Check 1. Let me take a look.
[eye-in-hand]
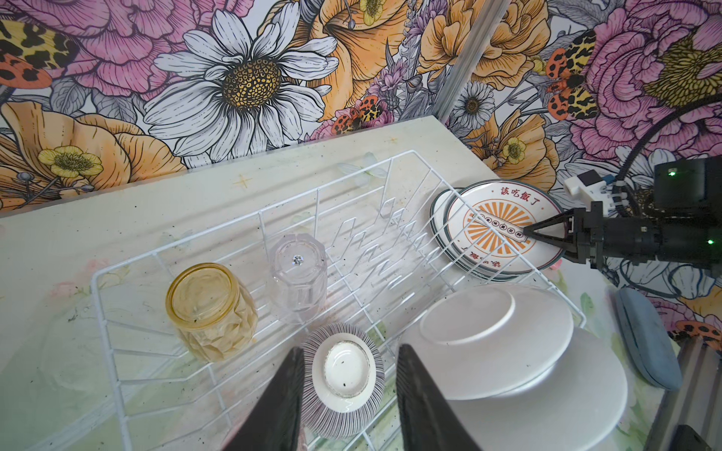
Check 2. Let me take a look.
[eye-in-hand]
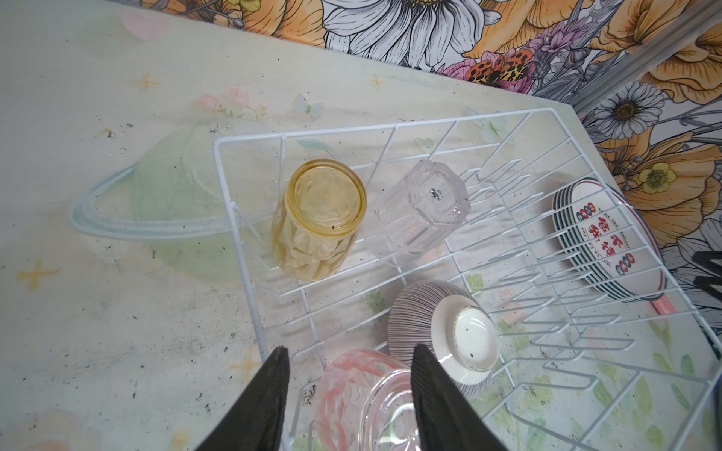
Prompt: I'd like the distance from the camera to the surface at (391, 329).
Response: Depth: 0.250 m.

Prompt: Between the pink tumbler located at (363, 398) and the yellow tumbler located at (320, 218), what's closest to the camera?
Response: That would be the pink tumbler.

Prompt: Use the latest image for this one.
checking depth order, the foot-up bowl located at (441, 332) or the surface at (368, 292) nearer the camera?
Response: The foot-up bowl located at (441, 332) is the nearer one.

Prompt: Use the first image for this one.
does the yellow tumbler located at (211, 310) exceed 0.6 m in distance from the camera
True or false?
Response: False.

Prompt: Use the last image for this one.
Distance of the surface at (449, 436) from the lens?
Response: Around 0.068 m.

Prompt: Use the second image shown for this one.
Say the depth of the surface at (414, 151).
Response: Estimated at 0.407 m.

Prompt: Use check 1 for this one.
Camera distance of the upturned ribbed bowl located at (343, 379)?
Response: I'd estimate 0.260 m.

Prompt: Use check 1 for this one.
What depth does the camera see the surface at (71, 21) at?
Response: That's 0.282 m.

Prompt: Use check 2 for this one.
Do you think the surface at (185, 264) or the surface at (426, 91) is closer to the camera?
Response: Going with the surface at (185, 264).

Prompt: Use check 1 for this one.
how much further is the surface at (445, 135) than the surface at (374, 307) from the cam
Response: 0.321 m farther.

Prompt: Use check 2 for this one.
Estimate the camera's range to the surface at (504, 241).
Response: The camera is 0.394 m from the surface at (504, 241).

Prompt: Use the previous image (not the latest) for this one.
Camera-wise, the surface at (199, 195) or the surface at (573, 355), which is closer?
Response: Closer: the surface at (573, 355)

